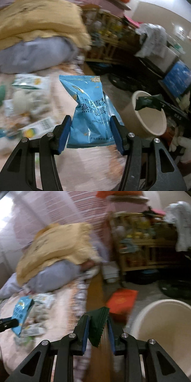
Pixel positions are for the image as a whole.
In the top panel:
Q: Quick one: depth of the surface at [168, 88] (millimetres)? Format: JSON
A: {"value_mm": 781}
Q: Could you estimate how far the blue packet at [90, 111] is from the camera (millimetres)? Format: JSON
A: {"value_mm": 121}
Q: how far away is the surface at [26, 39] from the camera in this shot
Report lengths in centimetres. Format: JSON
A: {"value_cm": 21}
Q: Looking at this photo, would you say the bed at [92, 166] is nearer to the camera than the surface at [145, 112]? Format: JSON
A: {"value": true}
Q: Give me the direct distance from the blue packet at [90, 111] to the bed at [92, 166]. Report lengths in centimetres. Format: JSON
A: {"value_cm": 15}
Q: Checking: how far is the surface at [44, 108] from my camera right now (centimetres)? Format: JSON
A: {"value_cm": 22}
